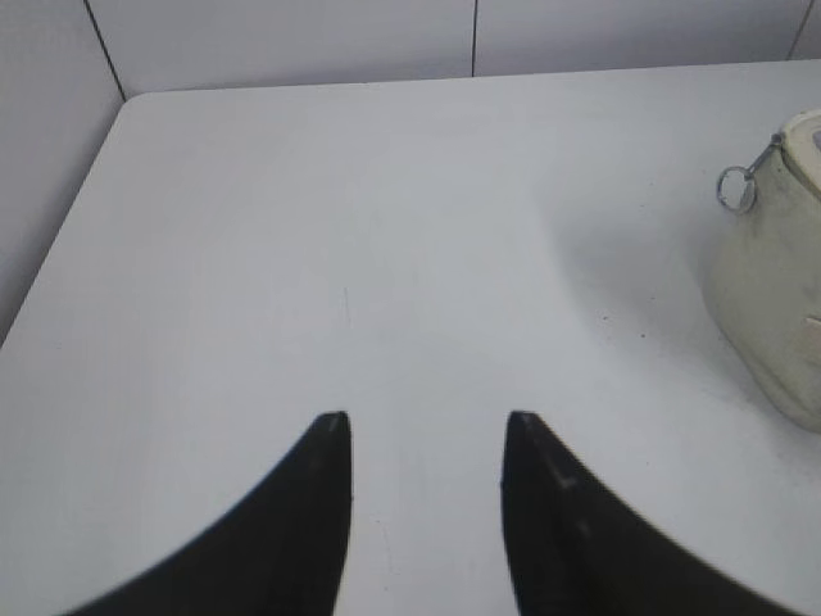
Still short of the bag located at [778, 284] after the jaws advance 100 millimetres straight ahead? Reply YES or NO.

YES.

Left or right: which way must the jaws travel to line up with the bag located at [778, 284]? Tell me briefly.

right

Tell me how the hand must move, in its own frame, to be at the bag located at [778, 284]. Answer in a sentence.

It's 210 millimetres to the right, 56 millimetres down and 249 millimetres forward.

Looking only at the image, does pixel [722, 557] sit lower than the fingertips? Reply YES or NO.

YES.

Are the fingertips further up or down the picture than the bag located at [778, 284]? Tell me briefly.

In the picture, the fingertips appear further down.

